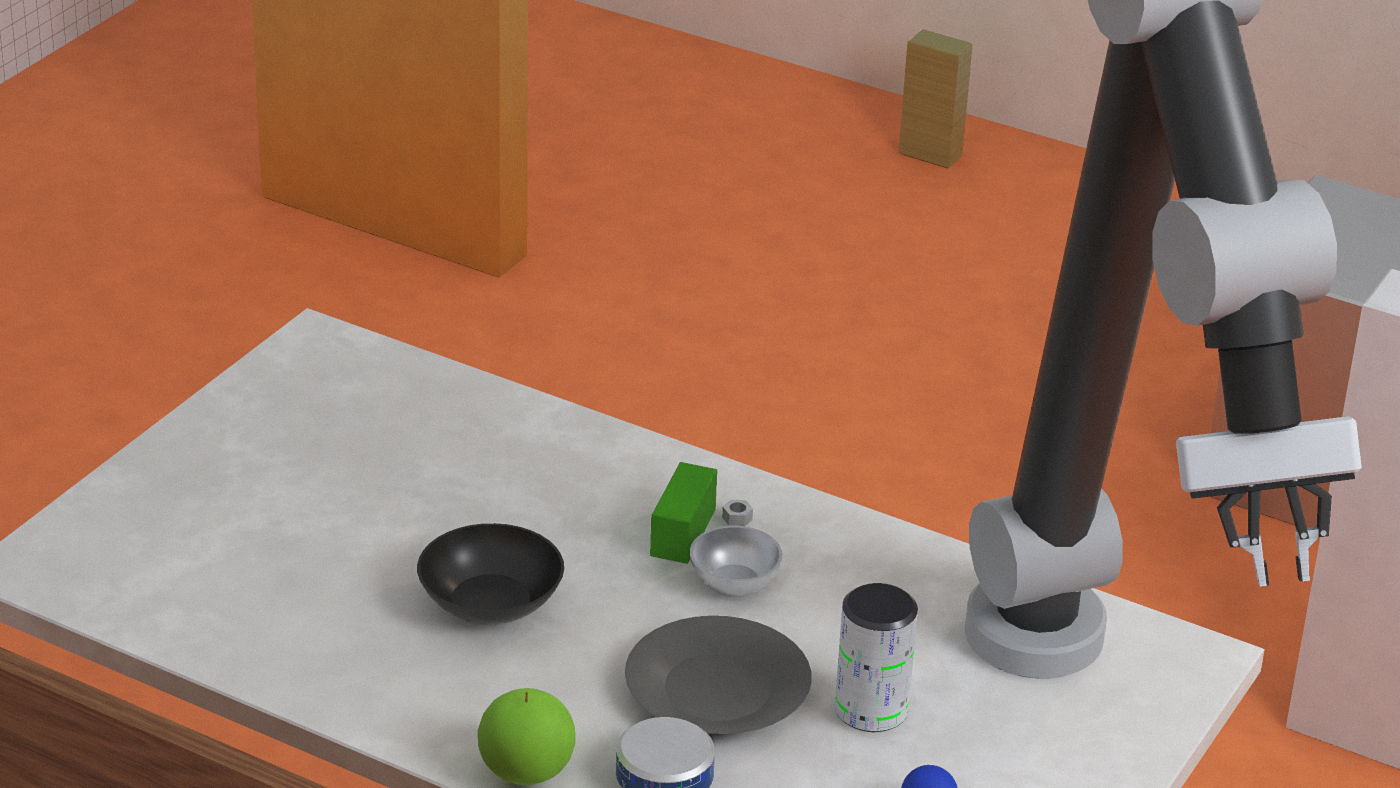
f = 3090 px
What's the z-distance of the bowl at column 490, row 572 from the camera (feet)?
9.5
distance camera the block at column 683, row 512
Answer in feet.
9.6
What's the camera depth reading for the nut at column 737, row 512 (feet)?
9.8
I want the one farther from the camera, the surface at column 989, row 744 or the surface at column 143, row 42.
surface at column 143, row 42
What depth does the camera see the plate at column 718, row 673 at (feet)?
9.2
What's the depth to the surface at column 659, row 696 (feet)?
9.1
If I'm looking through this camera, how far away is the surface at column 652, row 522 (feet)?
9.6
